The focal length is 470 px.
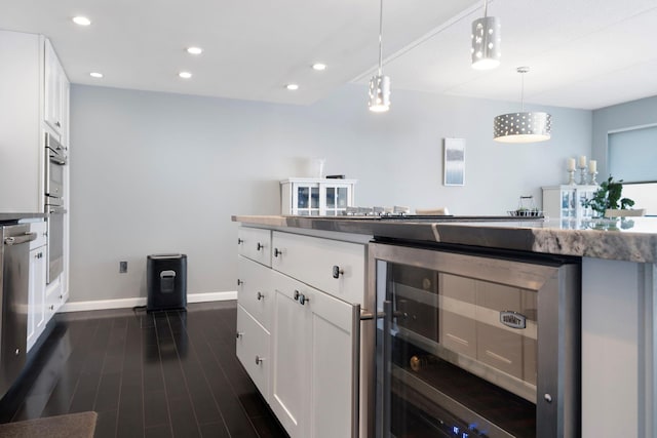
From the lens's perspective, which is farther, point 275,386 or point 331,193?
point 331,193

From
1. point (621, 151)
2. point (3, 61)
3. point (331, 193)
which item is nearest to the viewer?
point (3, 61)

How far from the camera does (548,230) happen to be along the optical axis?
0.64 m

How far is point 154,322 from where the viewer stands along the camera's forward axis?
3.98 m

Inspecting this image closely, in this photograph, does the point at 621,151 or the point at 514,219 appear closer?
the point at 514,219

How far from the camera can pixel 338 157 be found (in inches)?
217

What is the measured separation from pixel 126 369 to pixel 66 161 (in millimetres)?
2357

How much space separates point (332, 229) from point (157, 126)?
13.4ft

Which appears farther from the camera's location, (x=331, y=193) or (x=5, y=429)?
(x=331, y=193)

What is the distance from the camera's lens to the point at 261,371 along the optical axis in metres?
2.04

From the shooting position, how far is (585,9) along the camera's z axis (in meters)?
3.49

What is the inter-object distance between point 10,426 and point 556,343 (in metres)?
2.25

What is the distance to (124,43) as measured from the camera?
3.51 meters

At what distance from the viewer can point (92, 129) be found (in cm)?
458

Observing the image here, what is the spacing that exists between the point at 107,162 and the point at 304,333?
3892 millimetres

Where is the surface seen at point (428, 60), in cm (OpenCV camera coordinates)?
(98, -156, 461)

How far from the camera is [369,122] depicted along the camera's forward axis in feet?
18.5

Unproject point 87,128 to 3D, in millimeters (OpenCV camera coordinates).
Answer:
(-2343, -879, 4559)

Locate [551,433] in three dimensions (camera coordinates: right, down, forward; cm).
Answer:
(30, 29, 64)

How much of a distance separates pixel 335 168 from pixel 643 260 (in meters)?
5.04

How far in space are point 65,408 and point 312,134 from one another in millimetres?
3863

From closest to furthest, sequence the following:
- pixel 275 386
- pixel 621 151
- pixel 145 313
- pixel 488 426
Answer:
pixel 488 426, pixel 275 386, pixel 145 313, pixel 621 151

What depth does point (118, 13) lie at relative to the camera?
3000 mm
